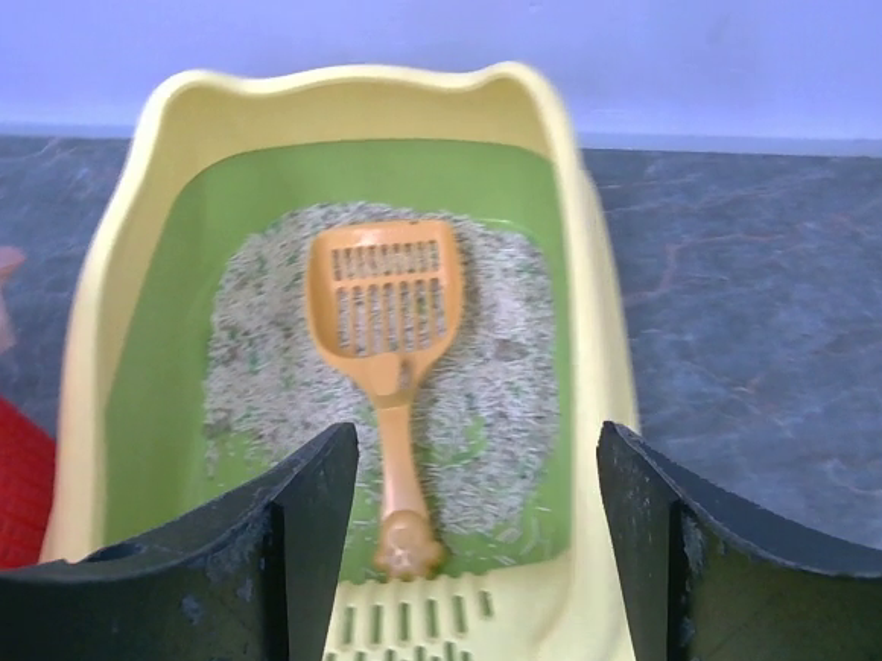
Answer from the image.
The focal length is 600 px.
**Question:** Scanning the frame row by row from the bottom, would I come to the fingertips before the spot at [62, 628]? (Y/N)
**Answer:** N.

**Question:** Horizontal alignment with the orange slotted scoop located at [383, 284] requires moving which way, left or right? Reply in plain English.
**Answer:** In the photo, the orange slotted scoop located at [383, 284] is found to the left of the gripper.

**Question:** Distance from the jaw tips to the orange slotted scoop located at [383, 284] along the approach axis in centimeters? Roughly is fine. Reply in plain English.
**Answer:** The orange slotted scoop located at [383, 284] lies ahead of the gripper tips, along the gripper axis, by 23 centimetres.

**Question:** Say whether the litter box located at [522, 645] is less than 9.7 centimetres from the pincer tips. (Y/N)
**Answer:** N

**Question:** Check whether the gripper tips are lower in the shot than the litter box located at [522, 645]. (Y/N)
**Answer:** N.

